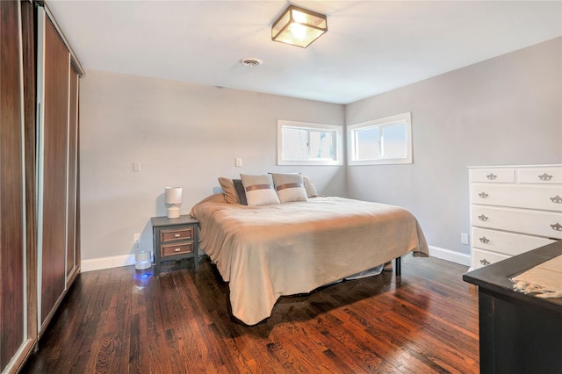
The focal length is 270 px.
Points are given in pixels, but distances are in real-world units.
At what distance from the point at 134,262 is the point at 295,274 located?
2240mm

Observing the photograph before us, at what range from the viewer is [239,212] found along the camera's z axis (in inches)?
99.9

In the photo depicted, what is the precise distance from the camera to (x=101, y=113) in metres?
3.02

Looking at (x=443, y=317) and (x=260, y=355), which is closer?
(x=260, y=355)

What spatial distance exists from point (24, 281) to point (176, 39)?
6.81 feet

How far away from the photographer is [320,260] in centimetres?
205

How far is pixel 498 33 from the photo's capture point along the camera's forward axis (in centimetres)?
231

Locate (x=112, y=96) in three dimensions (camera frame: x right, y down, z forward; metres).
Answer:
(-1.94, -1.05, 3.06)

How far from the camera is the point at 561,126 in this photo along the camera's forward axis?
237 cm

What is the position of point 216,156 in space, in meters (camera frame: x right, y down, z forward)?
(-0.88, -0.42, 3.64)

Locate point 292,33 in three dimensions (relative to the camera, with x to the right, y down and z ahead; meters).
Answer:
(0.09, -1.22, 2.12)

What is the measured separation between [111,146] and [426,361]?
3507mm

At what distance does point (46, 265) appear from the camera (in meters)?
1.77

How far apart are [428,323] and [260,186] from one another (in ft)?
6.89

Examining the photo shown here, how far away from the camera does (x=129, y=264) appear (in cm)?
314

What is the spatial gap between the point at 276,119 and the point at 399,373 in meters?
3.42

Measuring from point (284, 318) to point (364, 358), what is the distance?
65 cm

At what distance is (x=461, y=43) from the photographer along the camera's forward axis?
97.3 inches

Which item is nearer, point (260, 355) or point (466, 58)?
point (260, 355)

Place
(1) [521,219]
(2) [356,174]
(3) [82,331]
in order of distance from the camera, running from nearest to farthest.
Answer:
1. (3) [82,331]
2. (1) [521,219]
3. (2) [356,174]

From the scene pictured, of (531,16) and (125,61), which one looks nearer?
(531,16)

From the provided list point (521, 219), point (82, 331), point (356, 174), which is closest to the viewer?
point (82, 331)

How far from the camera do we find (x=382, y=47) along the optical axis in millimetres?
2549
